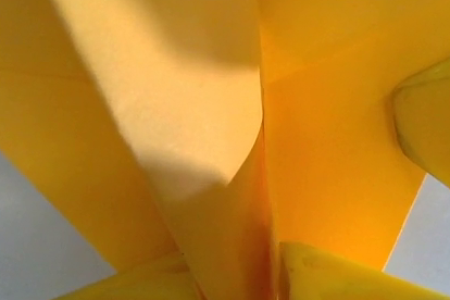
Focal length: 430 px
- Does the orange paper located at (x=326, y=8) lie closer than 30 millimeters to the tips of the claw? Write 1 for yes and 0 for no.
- 0
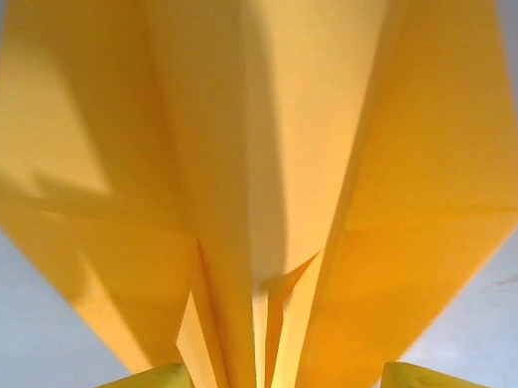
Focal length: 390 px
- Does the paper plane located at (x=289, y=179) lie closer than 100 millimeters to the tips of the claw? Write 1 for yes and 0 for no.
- 1
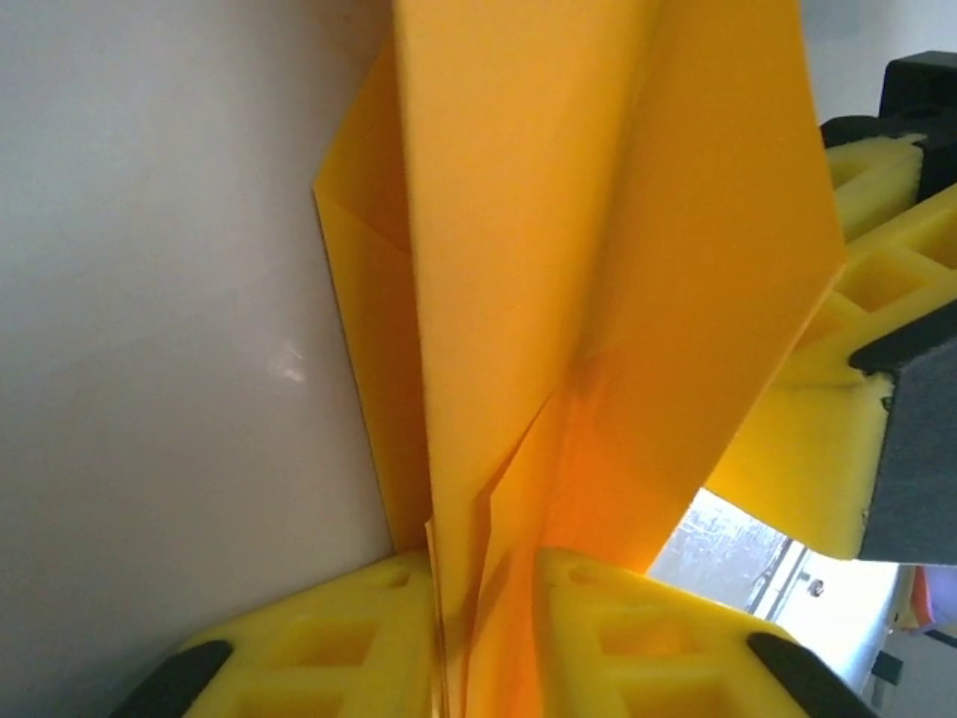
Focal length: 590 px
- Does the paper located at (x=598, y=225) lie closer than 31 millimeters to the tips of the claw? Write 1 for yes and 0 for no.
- 0
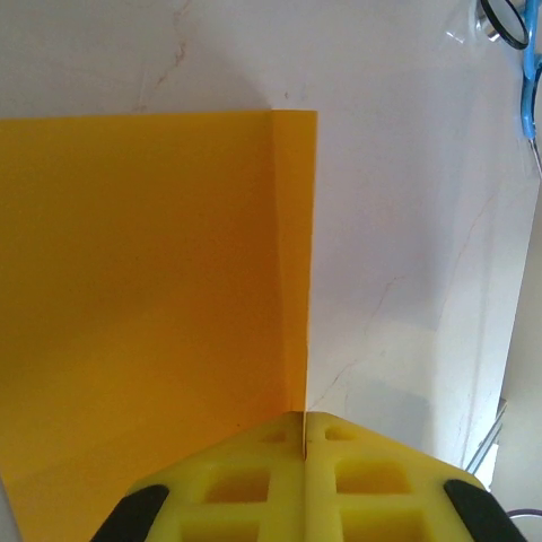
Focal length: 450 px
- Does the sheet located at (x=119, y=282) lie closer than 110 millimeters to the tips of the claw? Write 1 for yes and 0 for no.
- 1
